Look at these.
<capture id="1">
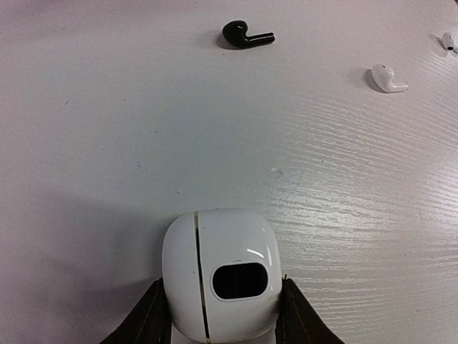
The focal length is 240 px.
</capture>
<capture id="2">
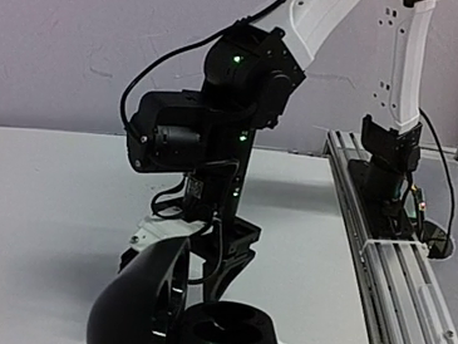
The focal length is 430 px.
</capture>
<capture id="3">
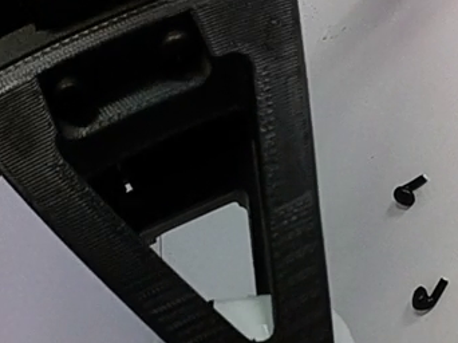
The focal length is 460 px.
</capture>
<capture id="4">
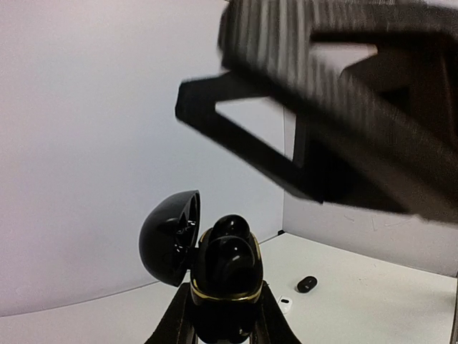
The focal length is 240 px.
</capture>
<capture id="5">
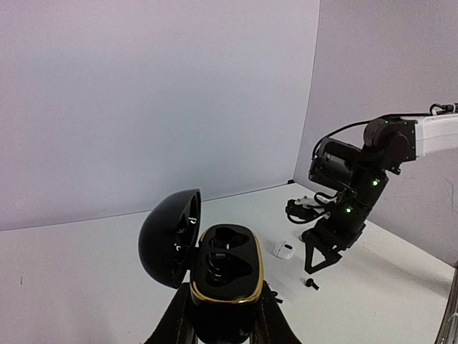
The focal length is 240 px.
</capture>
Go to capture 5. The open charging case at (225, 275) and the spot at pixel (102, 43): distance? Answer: 21.9 in
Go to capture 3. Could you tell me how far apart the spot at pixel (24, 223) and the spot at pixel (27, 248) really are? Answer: 1.8 in
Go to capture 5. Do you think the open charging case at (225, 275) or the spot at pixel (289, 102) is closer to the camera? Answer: The open charging case at (225, 275)
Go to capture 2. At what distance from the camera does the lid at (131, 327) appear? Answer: 3.7 in
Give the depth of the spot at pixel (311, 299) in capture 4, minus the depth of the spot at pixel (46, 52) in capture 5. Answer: 5.5 in
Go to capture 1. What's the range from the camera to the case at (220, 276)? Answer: 3.1 in
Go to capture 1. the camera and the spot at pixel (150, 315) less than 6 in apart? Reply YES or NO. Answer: YES
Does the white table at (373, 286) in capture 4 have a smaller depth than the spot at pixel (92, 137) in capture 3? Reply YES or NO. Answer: NO
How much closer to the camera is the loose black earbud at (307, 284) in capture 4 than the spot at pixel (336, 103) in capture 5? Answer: 10.3 in
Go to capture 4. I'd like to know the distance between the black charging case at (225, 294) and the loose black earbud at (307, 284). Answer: 24.0 in
